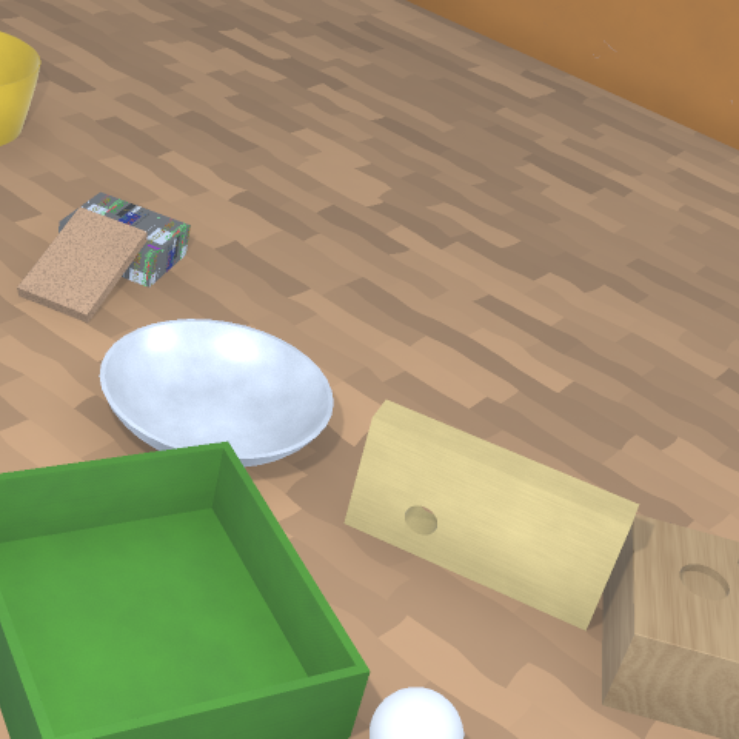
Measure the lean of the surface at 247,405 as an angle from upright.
89 deg
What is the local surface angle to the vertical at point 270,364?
43 deg
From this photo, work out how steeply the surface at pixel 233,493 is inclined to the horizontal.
90 deg
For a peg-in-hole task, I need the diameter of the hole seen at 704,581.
3 centimetres
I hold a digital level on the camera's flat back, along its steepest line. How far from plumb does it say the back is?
33 deg
